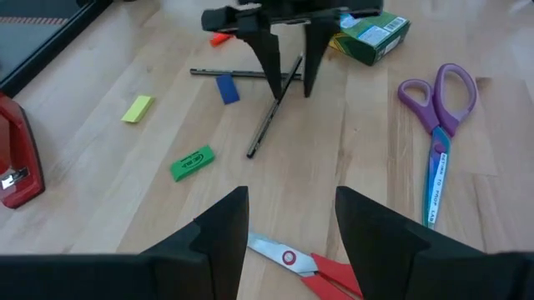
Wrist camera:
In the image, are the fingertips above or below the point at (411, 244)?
above

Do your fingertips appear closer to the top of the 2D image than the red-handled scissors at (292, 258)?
yes

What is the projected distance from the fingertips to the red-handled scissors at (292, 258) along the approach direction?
77 mm

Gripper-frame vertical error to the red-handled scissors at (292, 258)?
down 99 mm

